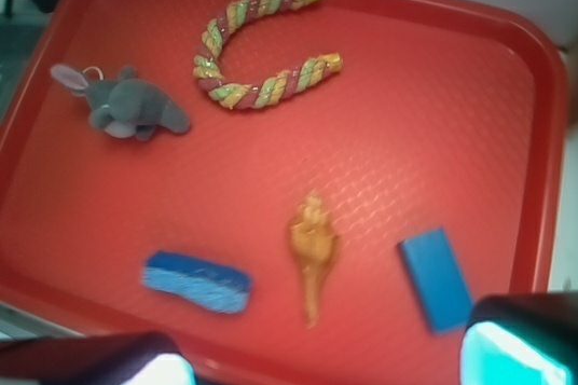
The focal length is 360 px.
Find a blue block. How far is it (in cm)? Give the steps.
Pixel: (427, 252)
Endpoints: (420, 235), (456, 327)
Apparent size = sqrt((456 - 420)^2 + (327 - 235)^2) = 99 px
True size: about 6.8 cm
Distance from the camera = focal length * true size / apparent size = 360 * 6.8 / 99 = 24.7 cm
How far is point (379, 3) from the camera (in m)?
0.304
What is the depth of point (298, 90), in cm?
29.4
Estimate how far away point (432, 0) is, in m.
0.295
